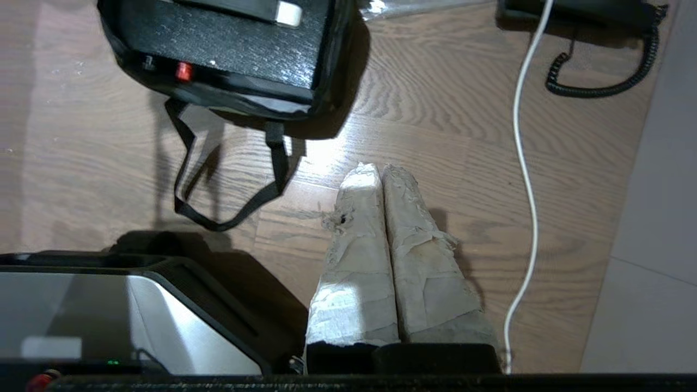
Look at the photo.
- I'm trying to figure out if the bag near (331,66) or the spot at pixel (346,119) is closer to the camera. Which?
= bag near (331,66)
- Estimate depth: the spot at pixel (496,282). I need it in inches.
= 23.6
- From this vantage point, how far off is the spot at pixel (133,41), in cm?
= 43.5
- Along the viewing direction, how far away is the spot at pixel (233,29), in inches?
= 16.9
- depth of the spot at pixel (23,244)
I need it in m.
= 0.619
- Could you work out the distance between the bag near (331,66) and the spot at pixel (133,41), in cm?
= 25.4
